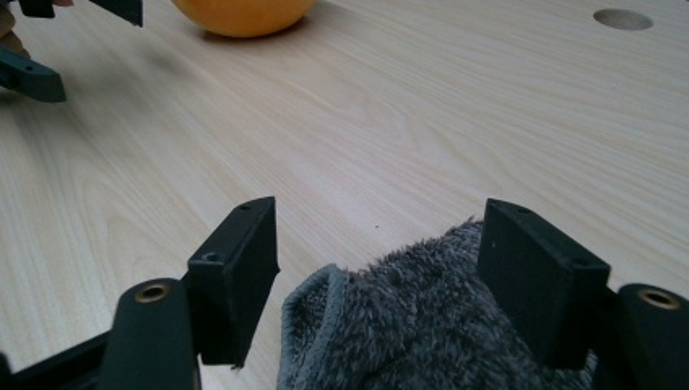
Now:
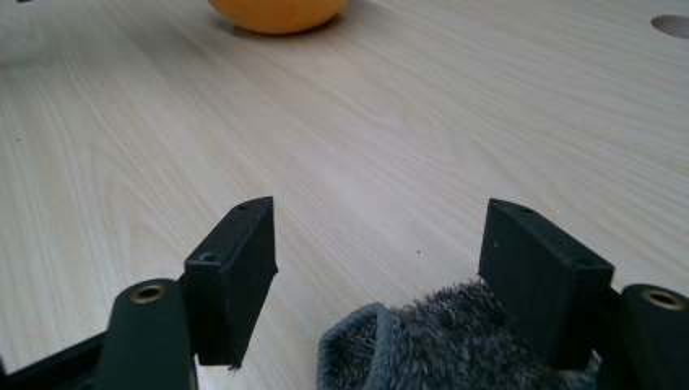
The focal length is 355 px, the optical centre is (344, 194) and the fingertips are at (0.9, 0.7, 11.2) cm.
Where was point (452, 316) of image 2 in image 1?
[400, 274]
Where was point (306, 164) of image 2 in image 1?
[274, 155]
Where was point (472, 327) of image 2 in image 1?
[418, 283]
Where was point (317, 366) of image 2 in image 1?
[281, 327]
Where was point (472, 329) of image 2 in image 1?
[418, 285]
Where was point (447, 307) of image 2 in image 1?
[396, 267]
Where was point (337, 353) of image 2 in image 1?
[299, 315]
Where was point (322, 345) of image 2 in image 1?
[285, 308]
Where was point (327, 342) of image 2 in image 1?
[289, 304]
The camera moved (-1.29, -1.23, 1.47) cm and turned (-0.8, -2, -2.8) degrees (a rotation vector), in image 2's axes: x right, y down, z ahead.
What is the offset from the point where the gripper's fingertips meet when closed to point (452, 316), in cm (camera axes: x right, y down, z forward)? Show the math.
In image 1: (400, 274)
Lens distortion: small
Corrected for the turn = (400, 274) rotated by (0.8, 2, 2.8) degrees = (409, 272)
Parallax in y = 272 - 316 = -44 px
Pixels from centre = 272 - 194 = 78 px
Depth = (focal length * move down - pixels from centre * move ahead) / parallax = (355 * (-1.23) - 78 * 1.47) / (-44) = (-436.65 - 114.66) / (-44) = -551.31 / (-44) = 12.5 cm
Right of the camera = (x - centre x) * depth / focal length = (452 - 344) * 12.5 / 355 = 3.8 cm
Down from the camera = (y - centre y) * depth / focal length = (316 - 194) * 12.5 / 355 = 4.3 cm
Offset = (right, down, depth) - fingertips = (3.8, 4.3, 12.5) - (0.9, 0.7, 11.2) = (2.9, 3.6, 1.3) cm
Is that point where the fingertips would close? no
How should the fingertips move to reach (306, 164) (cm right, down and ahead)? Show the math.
In image 1: (274, 155)
Lens distortion: small
Corrected for the turn = (274, 155) rotated by (0.8, 2, 2.8) degrees = (289, 147)
Parallax in x = 289 - 306 = -17 px
Pixels from centre = 289 - 344 = -55 px
Depth = (focal length * move right - pixels from centre * move ahead) / parallax = (355 * (-1.29) - (-55) * 1.47) / (-17) = (-457.95 - (-80.85)) / (-17) = -377.1 / (-17) = 22.2 cm
Right of the camera = (x - centre x) * depth / focal length = (306 - 344) * 22.2 / 355 = -2.4 cm
Down from the camera = (y - centre y) * depth / focal length = (164 - 194) * 22.2 / 355 = -1.9 cm
Offset = (right, down, depth) - fingertips = (-2.4, -1.9, 22.2) - (0.9, 0.7, 11.2) = (-3.3, -2.6, 11.0) cm
Is that point where the fingertips would close? no
